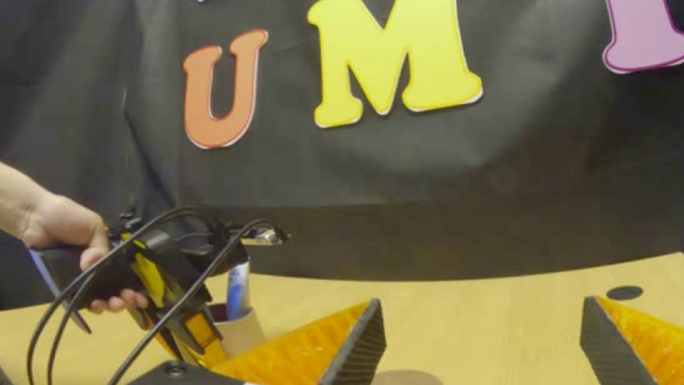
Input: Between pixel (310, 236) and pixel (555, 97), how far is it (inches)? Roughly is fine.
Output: 22 in
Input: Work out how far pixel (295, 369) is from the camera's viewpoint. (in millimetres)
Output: 113 mm
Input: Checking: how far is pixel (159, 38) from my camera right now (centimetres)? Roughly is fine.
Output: 120 cm
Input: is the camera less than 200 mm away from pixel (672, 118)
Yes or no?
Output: No
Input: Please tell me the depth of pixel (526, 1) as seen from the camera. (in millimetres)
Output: 542 mm
